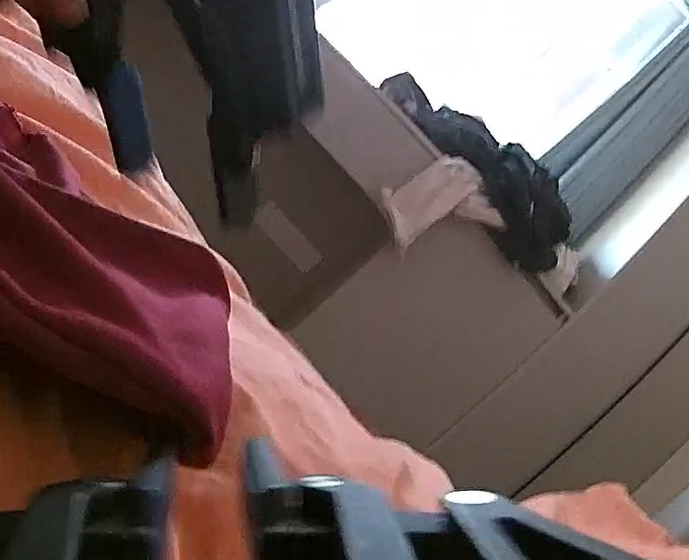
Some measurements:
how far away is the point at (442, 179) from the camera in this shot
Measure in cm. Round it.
about 166 cm
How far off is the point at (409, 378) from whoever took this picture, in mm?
about 1745 mm
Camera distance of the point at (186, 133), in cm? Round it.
about 217 cm
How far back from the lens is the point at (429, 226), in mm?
about 1633 mm
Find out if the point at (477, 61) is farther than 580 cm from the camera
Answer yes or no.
no
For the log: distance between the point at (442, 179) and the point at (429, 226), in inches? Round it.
about 5 in
